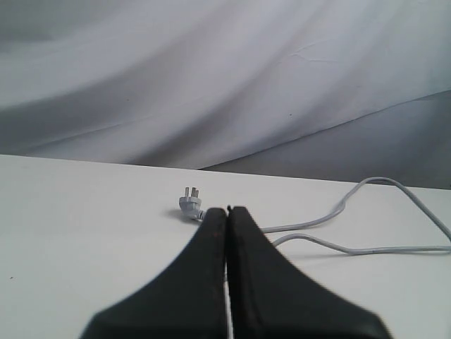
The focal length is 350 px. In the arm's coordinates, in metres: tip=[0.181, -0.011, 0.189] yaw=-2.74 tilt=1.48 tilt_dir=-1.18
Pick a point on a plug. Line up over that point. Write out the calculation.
Plug: at (189, 205)
Spot straight below the gripper: below the picture
Gap right in the picture ≈ -0.033 m
Gap up in the picture ≈ 0.350 m
Picture right, in the arm's axes = (cos(yaw), sin(yaw)) = (cos(-2.74), sin(-2.74)) = (-0.920, -0.391)
Picture up, in the arm's axes = (-sin(yaw), cos(yaw)) = (0.391, -0.920)
Move = gap right * picture right + gap up * picture up = -0.033 * (-0.920, -0.391) + 0.350 * (0.391, -0.920) = (0.167, -0.309) m
Target = tip + move = (0.181, -0.011) + (0.167, -0.309) = (0.348, -0.320) m
Length of the move = sqrt(0.167^2 + (-0.309)^2) = 0.351 m
Already lined up (within 0.02 m)? 0.351 >= 0.02, so no
